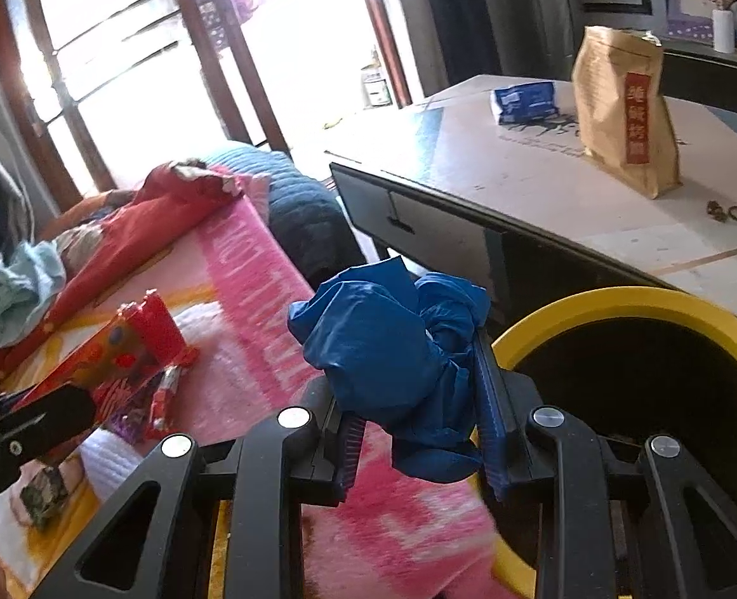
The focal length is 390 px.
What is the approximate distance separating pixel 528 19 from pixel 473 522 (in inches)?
85.29

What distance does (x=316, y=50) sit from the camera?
2135mm

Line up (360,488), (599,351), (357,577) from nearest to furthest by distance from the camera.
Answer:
(357,577) < (360,488) < (599,351)

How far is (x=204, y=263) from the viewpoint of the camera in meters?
0.459

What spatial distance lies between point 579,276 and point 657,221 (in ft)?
0.475

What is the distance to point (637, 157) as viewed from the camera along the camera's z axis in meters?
0.451

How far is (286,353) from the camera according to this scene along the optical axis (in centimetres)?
30.1

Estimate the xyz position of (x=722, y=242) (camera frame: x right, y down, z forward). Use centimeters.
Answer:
(46.2, -6.0, 35.5)

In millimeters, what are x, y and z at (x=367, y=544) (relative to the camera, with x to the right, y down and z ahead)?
(-5, 129, 176)

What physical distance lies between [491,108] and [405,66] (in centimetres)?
95.9

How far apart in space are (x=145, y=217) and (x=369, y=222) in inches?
24.96

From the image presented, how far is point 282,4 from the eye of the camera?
180.8cm

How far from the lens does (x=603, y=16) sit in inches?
55.31

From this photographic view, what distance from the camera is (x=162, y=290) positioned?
0.451m

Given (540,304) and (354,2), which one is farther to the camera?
(354,2)

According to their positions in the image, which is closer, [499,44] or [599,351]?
[599,351]

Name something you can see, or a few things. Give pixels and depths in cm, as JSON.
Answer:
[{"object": "crumpled blue bag", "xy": [397, 349], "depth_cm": 8.8}, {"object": "brown paper bag", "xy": [625, 116], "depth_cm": 41.9}, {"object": "blue packet", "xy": [524, 100], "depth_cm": 77.2}, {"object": "low table", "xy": [733, 255], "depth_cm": 33.5}, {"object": "red box", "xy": [130, 349], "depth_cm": 28.0}]

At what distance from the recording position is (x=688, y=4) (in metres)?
0.933
